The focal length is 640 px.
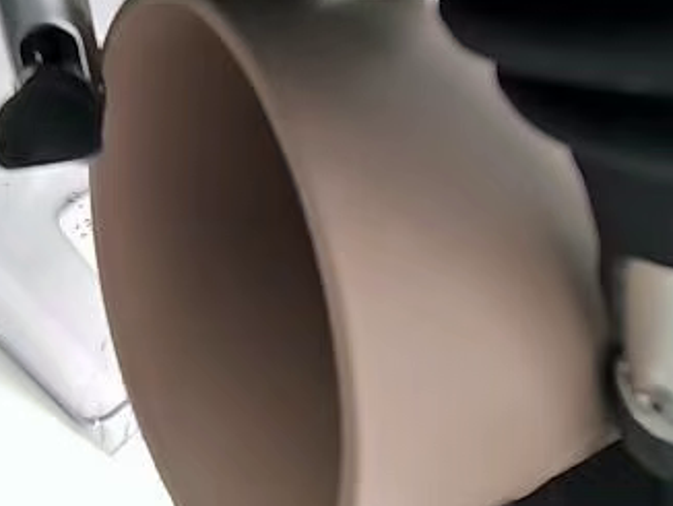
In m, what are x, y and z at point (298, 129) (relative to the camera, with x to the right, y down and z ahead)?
(-0.005, -0.016, 0.085)

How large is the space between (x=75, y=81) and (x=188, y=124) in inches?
2.09

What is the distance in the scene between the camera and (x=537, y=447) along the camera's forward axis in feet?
0.345

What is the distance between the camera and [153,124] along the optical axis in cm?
15.4

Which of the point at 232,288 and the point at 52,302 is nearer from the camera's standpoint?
the point at 232,288

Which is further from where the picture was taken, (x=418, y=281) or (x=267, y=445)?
(x=267, y=445)

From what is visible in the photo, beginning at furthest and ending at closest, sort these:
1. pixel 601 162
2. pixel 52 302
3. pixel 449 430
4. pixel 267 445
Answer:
pixel 52 302, pixel 267 445, pixel 449 430, pixel 601 162

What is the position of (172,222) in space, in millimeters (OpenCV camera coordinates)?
(-45, -8, 171)

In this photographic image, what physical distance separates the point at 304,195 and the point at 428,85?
2.7 cm

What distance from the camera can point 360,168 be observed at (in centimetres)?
8.6

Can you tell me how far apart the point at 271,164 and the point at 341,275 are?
0.091 metres

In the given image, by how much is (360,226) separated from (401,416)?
0.027 metres

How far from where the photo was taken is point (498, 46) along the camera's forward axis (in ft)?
0.222

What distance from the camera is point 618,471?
155mm

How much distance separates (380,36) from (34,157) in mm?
58

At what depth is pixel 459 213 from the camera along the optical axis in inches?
3.62

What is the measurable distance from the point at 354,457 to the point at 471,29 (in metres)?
0.057

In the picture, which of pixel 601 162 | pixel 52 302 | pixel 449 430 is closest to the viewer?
pixel 601 162

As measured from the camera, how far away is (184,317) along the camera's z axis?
0.170m

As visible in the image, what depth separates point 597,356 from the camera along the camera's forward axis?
10.6 cm

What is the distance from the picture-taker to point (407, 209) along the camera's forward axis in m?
0.088

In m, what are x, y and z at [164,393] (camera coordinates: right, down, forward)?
(-0.044, 0.036, 0.161)

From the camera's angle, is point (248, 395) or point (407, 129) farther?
point (248, 395)
